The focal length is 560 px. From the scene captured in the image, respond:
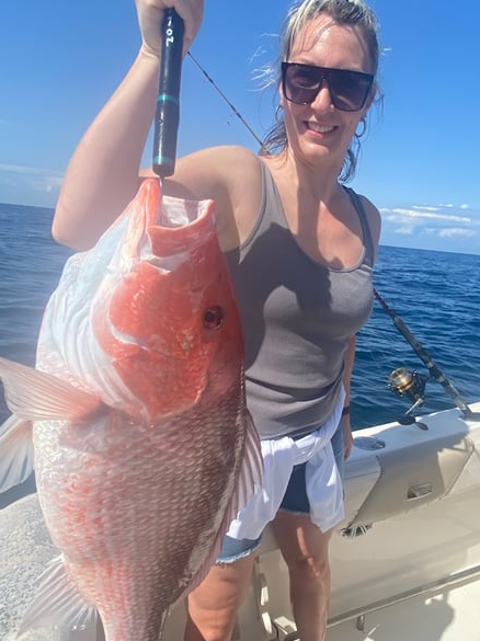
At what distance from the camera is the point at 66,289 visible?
126 cm

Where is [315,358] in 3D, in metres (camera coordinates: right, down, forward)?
(0.23, 0.12, 1.67)

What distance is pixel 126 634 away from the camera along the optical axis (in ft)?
4.27

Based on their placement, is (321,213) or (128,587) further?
(321,213)

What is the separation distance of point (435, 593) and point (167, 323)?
2.69 metres

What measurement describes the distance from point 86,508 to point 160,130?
0.78m

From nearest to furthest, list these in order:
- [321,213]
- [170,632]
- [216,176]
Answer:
[216,176] < [321,213] < [170,632]

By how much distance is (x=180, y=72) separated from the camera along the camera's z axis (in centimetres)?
113

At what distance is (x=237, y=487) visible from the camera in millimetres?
1321

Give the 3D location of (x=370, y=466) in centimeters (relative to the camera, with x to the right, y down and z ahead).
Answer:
(59, 66, 244)

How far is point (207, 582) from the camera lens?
175cm

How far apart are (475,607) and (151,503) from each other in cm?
259

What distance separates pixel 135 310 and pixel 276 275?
19.7 inches

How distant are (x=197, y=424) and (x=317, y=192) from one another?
884mm

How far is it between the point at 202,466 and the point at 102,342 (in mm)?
342

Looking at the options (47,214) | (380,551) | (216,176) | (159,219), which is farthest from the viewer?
(47,214)

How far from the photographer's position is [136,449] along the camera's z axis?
1.18 metres

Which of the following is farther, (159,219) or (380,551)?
(380,551)

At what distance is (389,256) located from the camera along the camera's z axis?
45.8 metres

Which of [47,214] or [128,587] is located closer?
[128,587]

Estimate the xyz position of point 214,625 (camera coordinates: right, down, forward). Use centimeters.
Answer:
(-8, 100, 179)

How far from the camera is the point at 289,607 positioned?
8.90 feet

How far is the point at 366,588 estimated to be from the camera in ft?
9.53
